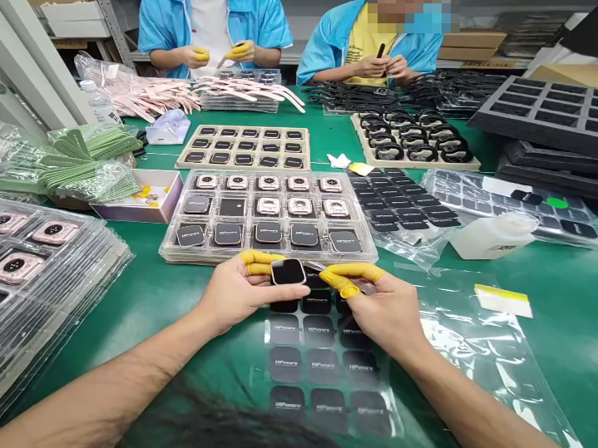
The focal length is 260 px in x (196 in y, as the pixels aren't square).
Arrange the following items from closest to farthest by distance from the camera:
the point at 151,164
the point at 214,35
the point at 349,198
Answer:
the point at 349,198, the point at 151,164, the point at 214,35

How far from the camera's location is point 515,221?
41.8cm

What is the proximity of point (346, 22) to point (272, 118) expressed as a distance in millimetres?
557

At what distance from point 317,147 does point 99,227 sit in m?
0.539

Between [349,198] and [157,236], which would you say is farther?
[349,198]

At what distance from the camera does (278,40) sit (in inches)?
34.87

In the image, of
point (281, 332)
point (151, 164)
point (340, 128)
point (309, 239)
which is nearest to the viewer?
point (281, 332)

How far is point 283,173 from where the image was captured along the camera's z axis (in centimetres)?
50.5

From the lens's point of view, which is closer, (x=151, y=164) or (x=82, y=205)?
(x=82, y=205)

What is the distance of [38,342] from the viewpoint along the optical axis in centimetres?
24.4

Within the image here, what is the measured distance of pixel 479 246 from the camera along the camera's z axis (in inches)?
18.11

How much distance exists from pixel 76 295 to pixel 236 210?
25.8cm

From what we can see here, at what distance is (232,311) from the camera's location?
288 mm

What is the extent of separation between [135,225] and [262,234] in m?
0.226

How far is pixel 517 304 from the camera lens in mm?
446

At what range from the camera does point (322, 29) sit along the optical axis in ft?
2.895

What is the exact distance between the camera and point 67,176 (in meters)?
0.334

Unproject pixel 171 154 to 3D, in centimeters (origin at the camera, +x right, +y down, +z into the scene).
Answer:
(-30.7, -22.1, 57.1)

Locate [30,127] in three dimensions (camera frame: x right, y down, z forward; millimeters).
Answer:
(-533, -253, 403)

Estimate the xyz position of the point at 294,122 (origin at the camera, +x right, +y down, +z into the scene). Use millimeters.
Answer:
(-16, -391, 749)

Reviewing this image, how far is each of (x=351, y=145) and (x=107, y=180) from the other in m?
0.567

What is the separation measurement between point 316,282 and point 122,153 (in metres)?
0.446

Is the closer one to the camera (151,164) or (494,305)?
(494,305)
